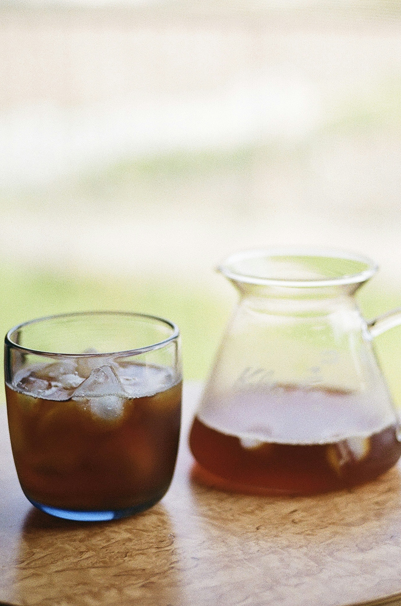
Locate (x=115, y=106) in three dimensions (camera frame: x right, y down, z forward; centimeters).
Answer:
(-24, -55, 237)

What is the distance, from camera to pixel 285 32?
6.98ft

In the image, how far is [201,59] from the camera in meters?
2.27

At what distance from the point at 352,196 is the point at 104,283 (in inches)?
31.6

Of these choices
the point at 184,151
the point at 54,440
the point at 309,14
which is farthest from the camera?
the point at 184,151

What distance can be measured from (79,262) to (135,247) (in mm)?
182

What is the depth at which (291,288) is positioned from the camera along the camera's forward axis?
647 millimetres

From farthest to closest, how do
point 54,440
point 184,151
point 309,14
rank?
point 184,151 > point 309,14 > point 54,440

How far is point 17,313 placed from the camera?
257cm

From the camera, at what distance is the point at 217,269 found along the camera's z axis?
0.68m

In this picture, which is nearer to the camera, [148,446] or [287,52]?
[148,446]

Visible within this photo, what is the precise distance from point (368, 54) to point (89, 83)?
0.74 m

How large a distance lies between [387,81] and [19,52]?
0.96m

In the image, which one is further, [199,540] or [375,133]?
[375,133]

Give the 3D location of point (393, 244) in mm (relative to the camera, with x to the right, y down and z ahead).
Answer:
(533, -161, 2316)

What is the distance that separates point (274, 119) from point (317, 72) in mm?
193

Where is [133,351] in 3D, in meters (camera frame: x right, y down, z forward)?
(-0.05, 0.03, 0.58)

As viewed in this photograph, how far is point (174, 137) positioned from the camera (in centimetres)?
245

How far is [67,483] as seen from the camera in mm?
569

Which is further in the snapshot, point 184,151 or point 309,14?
point 184,151

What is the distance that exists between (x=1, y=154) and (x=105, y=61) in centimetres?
37

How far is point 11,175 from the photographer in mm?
2331

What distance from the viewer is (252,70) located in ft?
7.25
